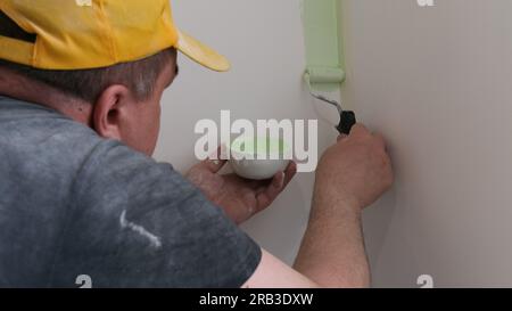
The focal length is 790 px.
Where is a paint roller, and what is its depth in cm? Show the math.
Location: (330, 80)
Opposite edges: (316, 67), (349, 132)
Size in pixels = √((349 - 316)² + (132 - 67)²) = 73 px
True size ≈ 11.0 cm
Depth = focal length × true size / size in pixels = 790 × 11.0 / 73 = 119.0 cm
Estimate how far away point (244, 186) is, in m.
1.183
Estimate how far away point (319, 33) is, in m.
1.194
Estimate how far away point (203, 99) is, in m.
1.164
